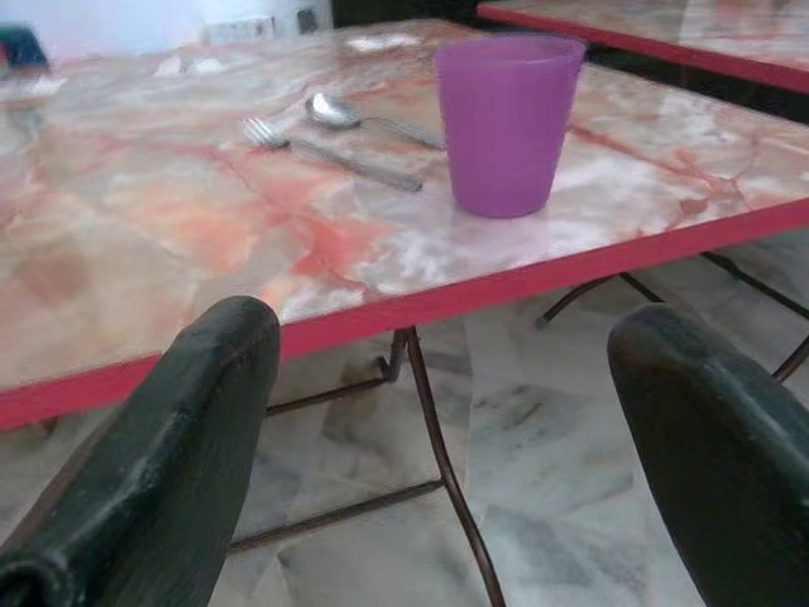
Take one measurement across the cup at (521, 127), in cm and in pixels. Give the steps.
Real span ≈ 6.0 cm
Edges: (444, 127), (565, 127)
Apparent span = 565 - 444 = 121 px
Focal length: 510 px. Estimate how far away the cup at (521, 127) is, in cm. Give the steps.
Depth = focal length × real span / apparent span = 510 × 6.0 / 121 = 25.3 cm
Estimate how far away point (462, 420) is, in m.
1.067
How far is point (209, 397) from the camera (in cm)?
6.8
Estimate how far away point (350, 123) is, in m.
0.422
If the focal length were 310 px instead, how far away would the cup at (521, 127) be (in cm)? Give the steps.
Depth = focal length × real span / apparent span = 310 × 6.0 / 121 = 15.4 cm
